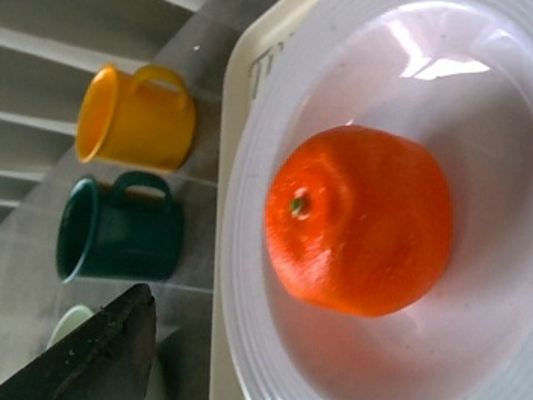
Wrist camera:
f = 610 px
Since the orange at (x=358, y=206) won't move, the white ridged plate at (x=471, y=41) must go to the left in the image to meet it.
Vertical direction in the photo, the white ridged plate at (x=471, y=41) to the orange at (x=358, y=206): down.
